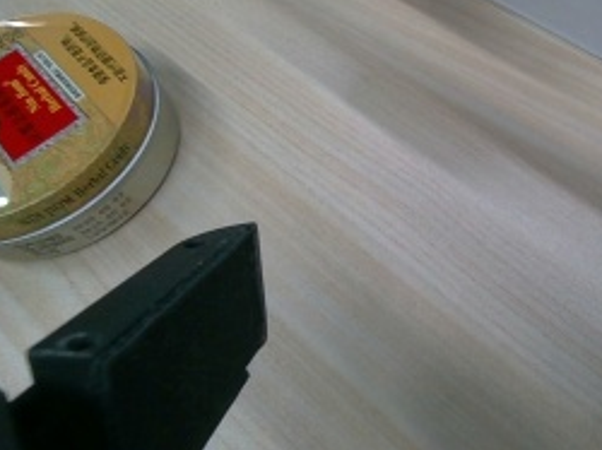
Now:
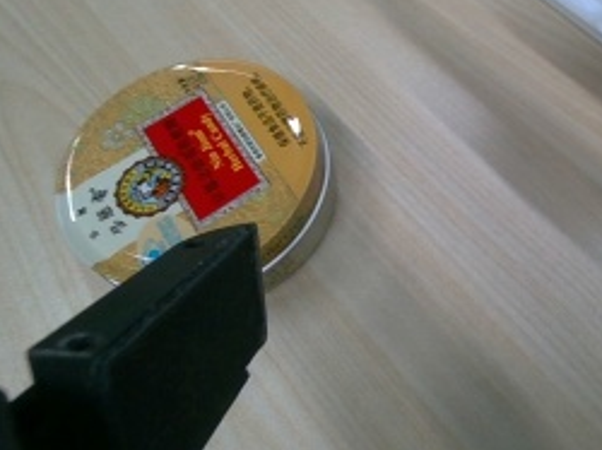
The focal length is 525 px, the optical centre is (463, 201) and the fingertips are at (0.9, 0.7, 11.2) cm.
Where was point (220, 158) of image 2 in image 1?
[37, 102]
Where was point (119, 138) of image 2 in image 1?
out of view
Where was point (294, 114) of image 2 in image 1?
[115, 53]
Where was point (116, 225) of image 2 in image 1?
out of view
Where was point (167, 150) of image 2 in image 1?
out of view
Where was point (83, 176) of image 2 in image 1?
out of view
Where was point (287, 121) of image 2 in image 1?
[107, 61]
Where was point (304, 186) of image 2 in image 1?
[123, 115]
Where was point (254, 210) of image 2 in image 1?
[72, 144]
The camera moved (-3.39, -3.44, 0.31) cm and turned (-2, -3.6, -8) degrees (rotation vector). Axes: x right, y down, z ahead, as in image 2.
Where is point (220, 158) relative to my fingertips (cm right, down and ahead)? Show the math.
Same point in image 1: (37, 102)
Lens distortion: small
Without the rotation = (37, 102) rotated by (2, 3.6, 8) degrees = (104, 34)
Parallax in y = 34 - 158 = -124 px
Pixels from centre = 34 - 201 = -167 px
Depth = (focal length * move down - pixels from centre * move ahead) / parallax = (525 * (-3.44) - (-167) * 0.31) / (-124) = (-1806 - (-51.77)) / (-124) = -1754.23 / (-124) = 14.1 cm
Right of the camera = (x - centre x) * depth / focal length = (220 - 463) * 14.1 / 525 = -6.5 cm
Down from the camera = (y - centre y) * depth / focal length = (158 - 201) * 14.1 / 525 = -1.2 cm
From the fingertips = (right, down, depth) - fingertips = (-6.5, -1.2, 14.1) - (0.9, 0.7, 11.2) = (-7.4, -1.9, 2.9) cm
Between the fingers? no
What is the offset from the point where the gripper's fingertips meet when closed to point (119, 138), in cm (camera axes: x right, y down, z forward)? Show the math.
Same point in image 1: out of view, so can't triangulate
Estimated depth ~ 14.3 cm
Right of the camera = (x - centre x) * depth / focal length = (119 - 463) * 14.3 / 525 = -9.4 cm
Down from the camera = (y - centre y) * depth / focal length = (138 - 201) * 14.3 / 525 = -1.7 cm
From the fingertips = (right, down, depth) - fingertips = (-9.4, -1.7, 14.3) - (0.9, 0.7, 11.2) = (-10.3, -2.4, 3.1) cm
Between the fingers? no
